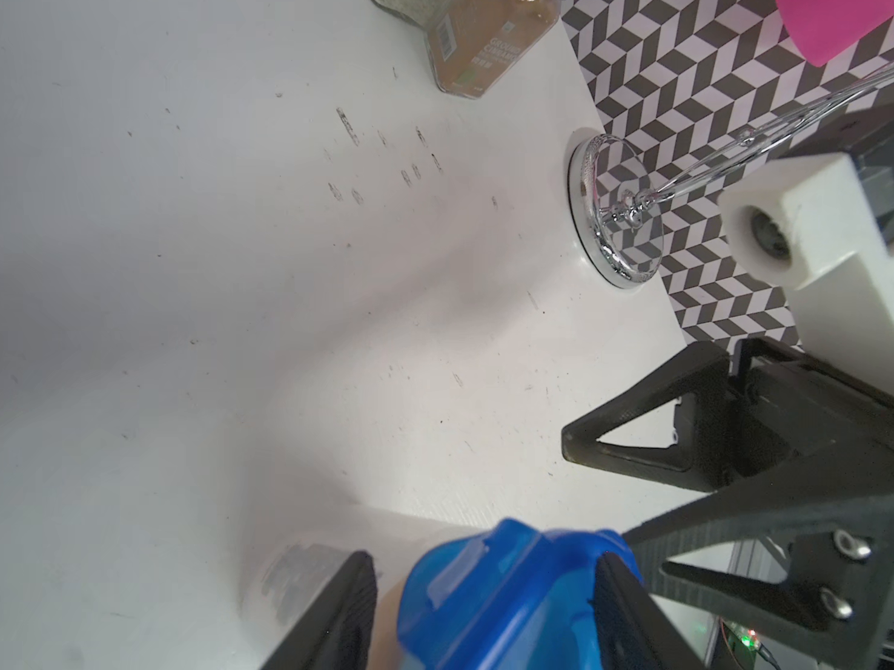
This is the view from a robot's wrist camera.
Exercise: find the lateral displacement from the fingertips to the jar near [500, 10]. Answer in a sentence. The TCP must translate sideways to align with the jar near [500, 10], by 0.02m right.
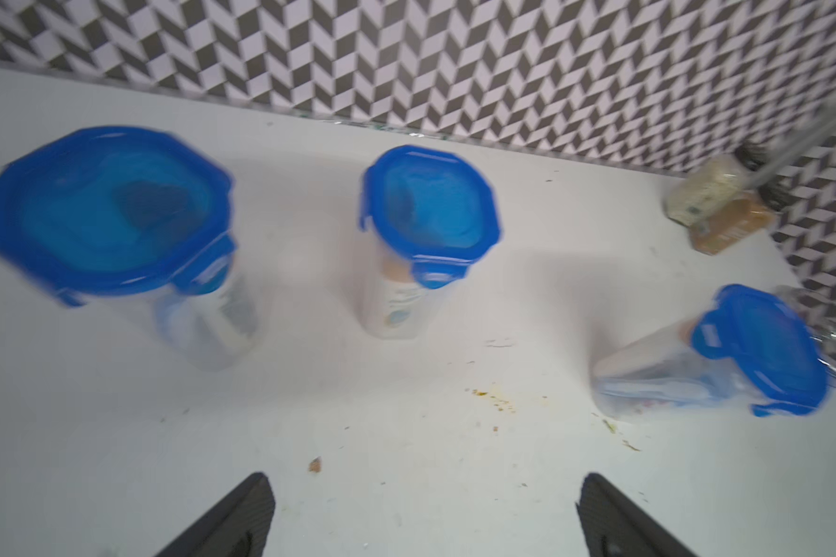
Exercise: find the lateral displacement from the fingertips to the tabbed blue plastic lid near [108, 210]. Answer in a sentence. The TCP must translate sideways to align with the tabbed blue plastic lid near [108, 210], by 0.14m left.
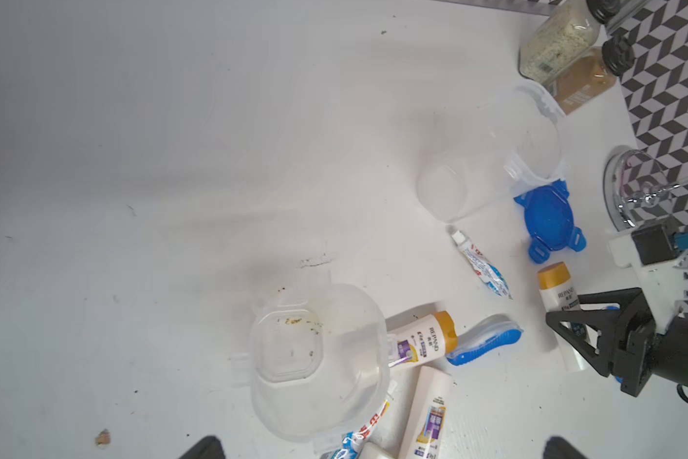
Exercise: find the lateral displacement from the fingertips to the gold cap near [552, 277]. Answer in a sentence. The TCP must translate sideways to align with the gold cap near [552, 277], by 0.22m right.
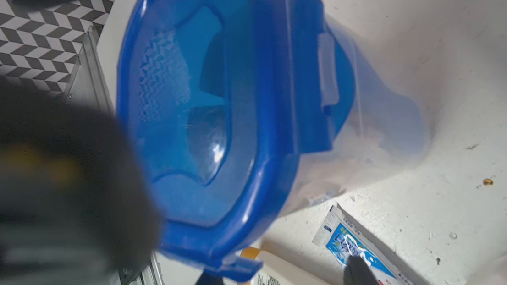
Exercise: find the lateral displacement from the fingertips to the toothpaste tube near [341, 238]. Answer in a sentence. The TCP must translate sideways to align with the toothpaste tube near [341, 238], by 0.05m right.
